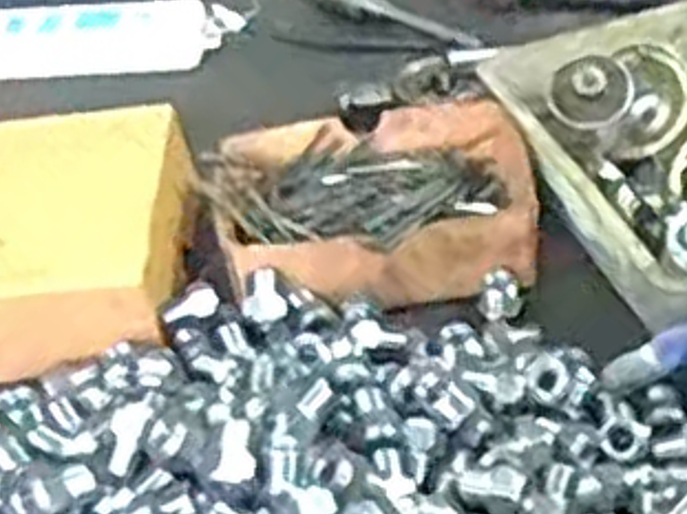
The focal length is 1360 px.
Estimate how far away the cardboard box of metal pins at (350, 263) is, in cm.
76.5
